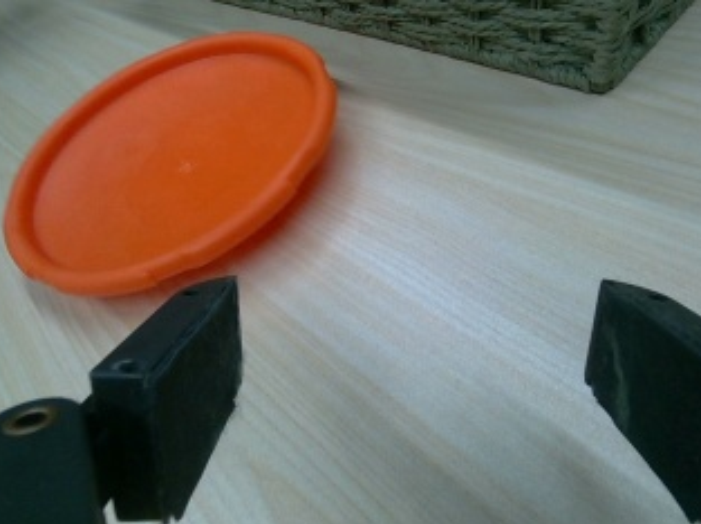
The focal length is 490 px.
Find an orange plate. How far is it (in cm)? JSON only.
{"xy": [178, 155], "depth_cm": 22.3}
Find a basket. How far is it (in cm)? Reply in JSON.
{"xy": [574, 43], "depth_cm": 18.2}
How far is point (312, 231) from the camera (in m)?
0.184
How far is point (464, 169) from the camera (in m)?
0.185
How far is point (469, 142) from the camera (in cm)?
19.3
